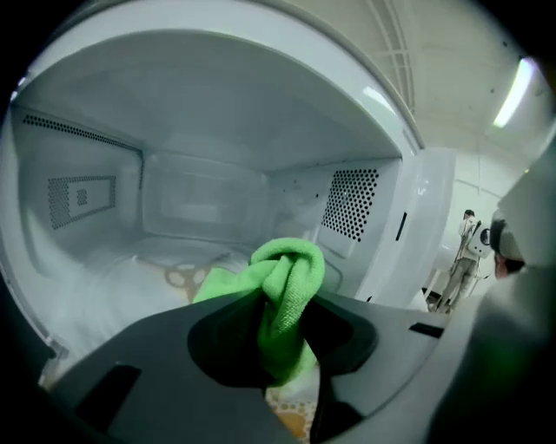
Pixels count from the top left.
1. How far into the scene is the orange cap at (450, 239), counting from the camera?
No orange cap visible
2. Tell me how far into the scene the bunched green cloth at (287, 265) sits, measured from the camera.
About 0.091 m
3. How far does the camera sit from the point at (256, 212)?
About 0.309 m
